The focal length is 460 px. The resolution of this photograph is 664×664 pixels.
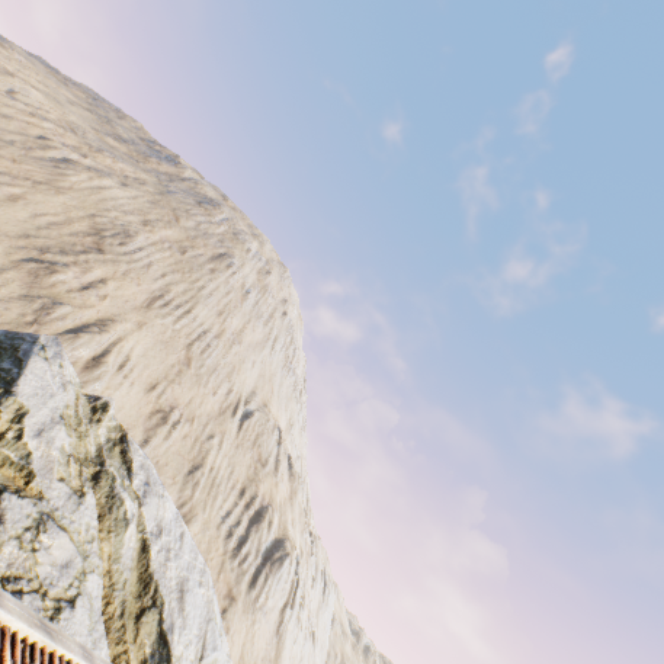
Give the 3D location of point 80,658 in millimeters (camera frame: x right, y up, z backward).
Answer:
(-2986, -3899, -6223)

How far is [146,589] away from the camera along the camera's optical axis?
14806mm

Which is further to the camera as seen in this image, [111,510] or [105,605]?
[111,510]

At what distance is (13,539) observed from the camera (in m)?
11.4

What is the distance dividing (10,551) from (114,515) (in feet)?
12.6

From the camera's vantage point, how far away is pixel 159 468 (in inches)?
1437

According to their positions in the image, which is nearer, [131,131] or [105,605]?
[105,605]

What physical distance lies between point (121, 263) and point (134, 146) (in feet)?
111

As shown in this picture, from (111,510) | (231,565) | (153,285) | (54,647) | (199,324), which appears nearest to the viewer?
(54,647)

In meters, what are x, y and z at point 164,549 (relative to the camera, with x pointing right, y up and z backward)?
(-5.25, -6.86, -15.94)

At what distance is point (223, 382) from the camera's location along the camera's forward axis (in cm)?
5169

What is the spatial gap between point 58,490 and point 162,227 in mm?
45472

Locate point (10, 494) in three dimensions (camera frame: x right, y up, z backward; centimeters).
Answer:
(-738, -371, -1193)

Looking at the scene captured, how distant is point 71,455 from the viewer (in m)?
14.3

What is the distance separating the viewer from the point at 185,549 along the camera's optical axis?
17.0m

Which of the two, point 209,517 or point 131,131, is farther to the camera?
point 131,131

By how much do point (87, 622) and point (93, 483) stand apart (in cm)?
418

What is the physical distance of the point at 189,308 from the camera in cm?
5090

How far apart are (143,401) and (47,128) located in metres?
29.4

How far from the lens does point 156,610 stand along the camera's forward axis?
47.8ft

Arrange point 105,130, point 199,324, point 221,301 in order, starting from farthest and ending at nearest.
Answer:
point 105,130 → point 221,301 → point 199,324

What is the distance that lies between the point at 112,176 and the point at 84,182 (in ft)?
22.1

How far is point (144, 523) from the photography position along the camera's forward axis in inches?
615
